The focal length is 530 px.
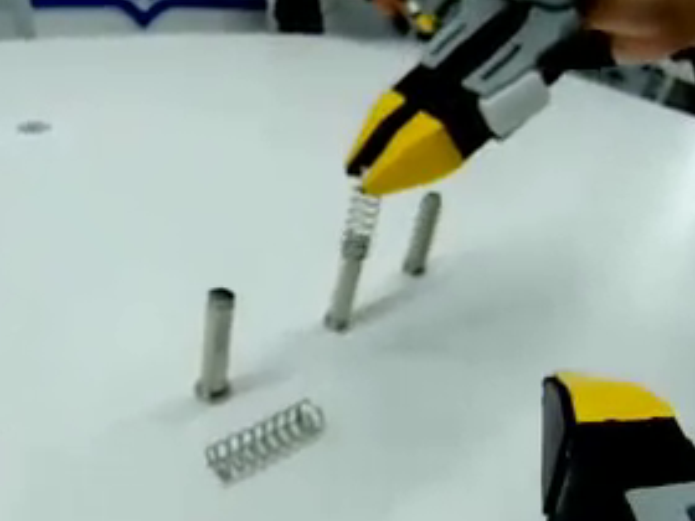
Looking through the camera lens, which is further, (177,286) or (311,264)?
(311,264)

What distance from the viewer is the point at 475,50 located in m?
0.258

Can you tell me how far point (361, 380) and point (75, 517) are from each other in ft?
0.501

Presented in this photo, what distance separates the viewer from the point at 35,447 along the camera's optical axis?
18.4cm

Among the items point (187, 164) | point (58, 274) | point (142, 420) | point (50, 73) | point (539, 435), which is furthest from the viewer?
point (50, 73)

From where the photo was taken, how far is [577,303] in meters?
0.367

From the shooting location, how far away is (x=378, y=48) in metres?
1.306

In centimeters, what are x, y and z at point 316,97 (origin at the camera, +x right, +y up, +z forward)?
(-4.3, 23.8, 74.6)

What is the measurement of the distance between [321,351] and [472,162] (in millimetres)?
389

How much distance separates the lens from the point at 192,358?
10.13 inches

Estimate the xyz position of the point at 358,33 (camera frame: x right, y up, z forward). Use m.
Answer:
(0.051, 0.693, 1.519)

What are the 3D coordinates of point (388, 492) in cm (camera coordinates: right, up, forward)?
(2.1, -10.1, 21.2)

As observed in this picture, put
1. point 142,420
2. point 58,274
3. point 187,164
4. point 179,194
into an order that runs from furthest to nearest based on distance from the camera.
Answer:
point 187,164, point 179,194, point 58,274, point 142,420

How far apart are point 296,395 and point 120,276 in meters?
0.133

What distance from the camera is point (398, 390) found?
26.8 cm

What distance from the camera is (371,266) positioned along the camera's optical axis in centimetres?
36.7

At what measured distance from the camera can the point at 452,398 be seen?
26.8cm

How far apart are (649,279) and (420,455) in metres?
0.301

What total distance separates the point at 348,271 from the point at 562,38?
160mm

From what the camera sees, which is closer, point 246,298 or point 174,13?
point 246,298

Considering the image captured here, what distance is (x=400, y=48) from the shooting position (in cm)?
139.6

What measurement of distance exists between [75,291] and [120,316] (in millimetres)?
35

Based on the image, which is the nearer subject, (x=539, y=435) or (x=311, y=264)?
(x=539, y=435)
